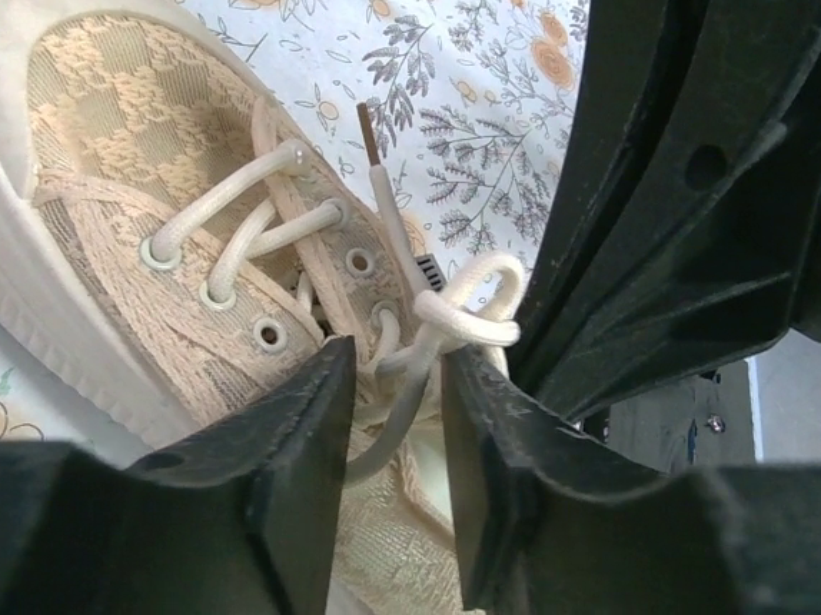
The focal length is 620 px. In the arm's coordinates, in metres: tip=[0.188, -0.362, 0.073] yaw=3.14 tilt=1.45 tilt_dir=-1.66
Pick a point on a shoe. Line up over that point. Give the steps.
Shoe: pixel (107, 160)
Where the gripper would land: (390, 355)
Gap right in the picture ~ -0.070 m
Gap up in the picture ~ 0.046 m
Picture right, in the arm's axes = (cos(yaw), sin(yaw)) = (cos(3.14), sin(3.14)) = (-1.000, 0.002)
Picture up, in the arm's axes = (-sin(yaw), cos(yaw)) = (-0.002, -1.000)
Move = gap right * picture right + gap up * picture up = -0.070 * (-1.000, 0.002) + 0.046 * (-0.002, -1.000) = (0.070, -0.046) m
Goal = tip + move = (0.188, -0.362) + (0.070, -0.046) = (0.258, -0.408) m
Distance to move = sqrt(0.070**2 + (-0.046)**2) = 0.084 m
Lined up before the move (within 0.02 m)? 0.084 >= 0.02, so no
